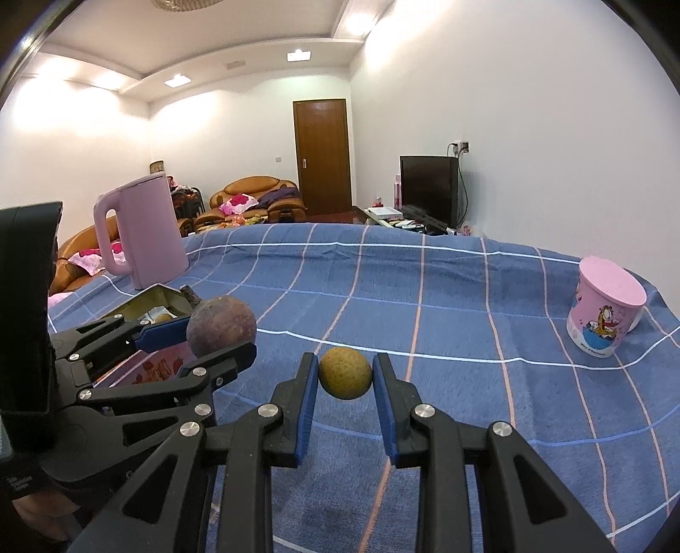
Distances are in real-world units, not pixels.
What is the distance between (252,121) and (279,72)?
0.992 metres

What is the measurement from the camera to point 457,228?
1.474m

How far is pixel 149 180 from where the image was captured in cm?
35.0

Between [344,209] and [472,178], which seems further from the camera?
[344,209]

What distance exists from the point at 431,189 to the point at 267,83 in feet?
11.903

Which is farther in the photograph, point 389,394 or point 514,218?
point 514,218

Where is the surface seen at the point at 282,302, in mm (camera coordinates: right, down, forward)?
(-78, 12, 333)

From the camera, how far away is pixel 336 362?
0.377ft

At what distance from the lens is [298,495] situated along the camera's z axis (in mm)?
123

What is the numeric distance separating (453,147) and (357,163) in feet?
9.081

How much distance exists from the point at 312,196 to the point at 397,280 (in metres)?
4.201

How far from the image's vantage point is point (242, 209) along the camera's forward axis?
10.112ft

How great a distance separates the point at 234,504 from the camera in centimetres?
4.0

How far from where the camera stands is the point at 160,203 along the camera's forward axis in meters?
0.385

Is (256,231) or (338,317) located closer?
(338,317)

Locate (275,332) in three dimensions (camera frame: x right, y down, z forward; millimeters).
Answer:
(-74, 43, 276)

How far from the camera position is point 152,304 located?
0.307m

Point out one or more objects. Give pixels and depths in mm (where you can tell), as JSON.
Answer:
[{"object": "cup", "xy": [605, 306]}, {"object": "small yellow-brown round fruit", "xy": [345, 372], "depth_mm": 112}, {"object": "kettle", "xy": [142, 235], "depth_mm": 375}]
